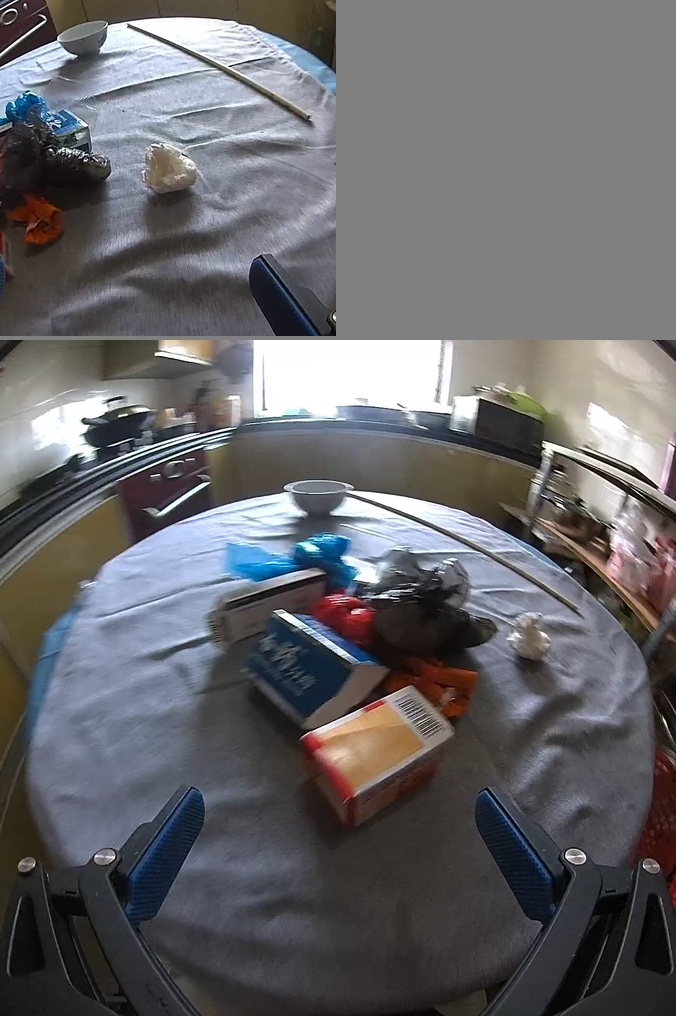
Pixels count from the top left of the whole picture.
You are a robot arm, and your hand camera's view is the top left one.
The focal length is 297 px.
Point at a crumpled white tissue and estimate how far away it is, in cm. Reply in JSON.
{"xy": [169, 171], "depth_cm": 28.5}
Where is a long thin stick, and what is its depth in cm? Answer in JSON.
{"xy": [232, 73], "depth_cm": 43.3}
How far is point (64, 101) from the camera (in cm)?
48.8
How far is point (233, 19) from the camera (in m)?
1.329
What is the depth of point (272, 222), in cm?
24.4
